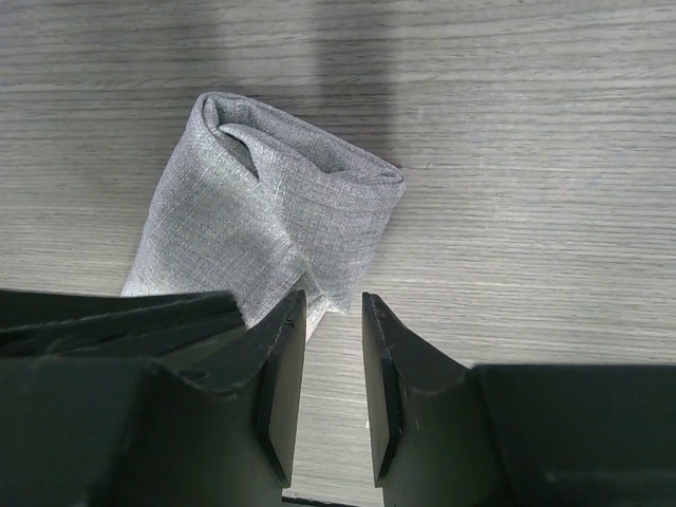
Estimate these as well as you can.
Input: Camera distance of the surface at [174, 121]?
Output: about 6.4in
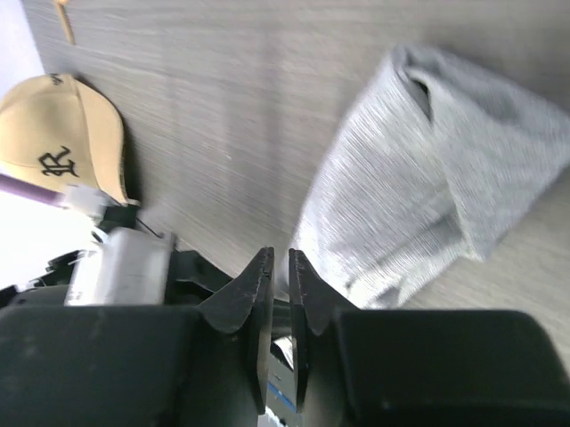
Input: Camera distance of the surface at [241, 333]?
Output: about 2.7in
